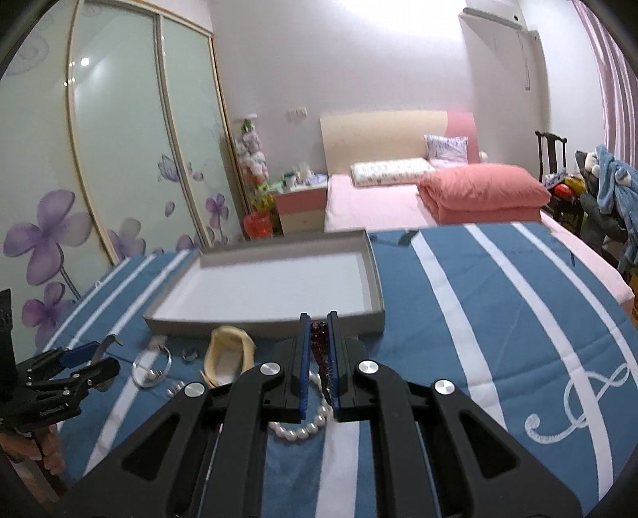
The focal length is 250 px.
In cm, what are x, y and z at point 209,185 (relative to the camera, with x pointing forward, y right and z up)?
(178.7, -87.6, 59.3)

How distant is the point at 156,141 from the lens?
3.831 feet

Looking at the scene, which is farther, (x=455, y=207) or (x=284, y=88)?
(x=284, y=88)

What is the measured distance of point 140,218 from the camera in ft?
3.555

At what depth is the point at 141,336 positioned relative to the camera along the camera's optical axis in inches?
11.78

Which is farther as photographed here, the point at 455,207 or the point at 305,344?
the point at 455,207

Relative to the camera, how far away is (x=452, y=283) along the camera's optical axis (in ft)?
0.999

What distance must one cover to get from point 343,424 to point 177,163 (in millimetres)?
1760

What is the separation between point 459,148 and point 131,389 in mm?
2474

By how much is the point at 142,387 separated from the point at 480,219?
1.347m

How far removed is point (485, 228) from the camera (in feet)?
1.378

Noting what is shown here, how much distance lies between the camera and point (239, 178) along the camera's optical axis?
2.305 m

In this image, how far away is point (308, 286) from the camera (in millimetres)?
355

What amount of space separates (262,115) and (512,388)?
2458mm

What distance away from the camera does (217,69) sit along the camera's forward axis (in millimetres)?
1718

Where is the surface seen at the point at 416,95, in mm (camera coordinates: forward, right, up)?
(1760, 898, 1496)

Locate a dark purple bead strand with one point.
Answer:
[318, 343]

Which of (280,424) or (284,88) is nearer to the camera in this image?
(280,424)
